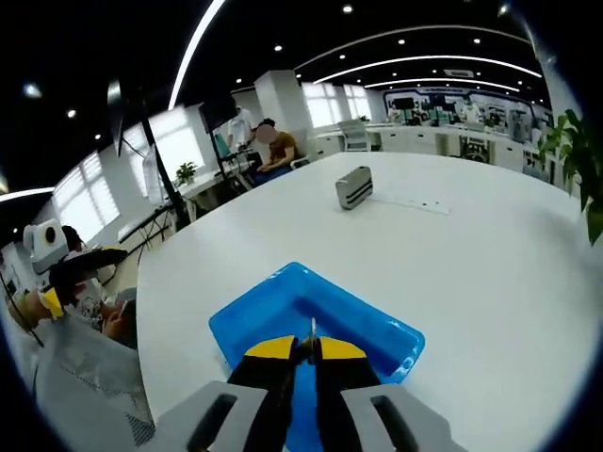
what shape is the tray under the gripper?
Rectangular with rounded corners
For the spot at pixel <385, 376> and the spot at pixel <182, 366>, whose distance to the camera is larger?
the spot at pixel <182, 366>
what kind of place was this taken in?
It's a large open office or lab with desks and a dark ceiling with strip lights.
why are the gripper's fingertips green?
They're yellow and black, not green.
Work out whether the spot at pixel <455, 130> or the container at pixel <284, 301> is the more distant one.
the spot at pixel <455, 130>
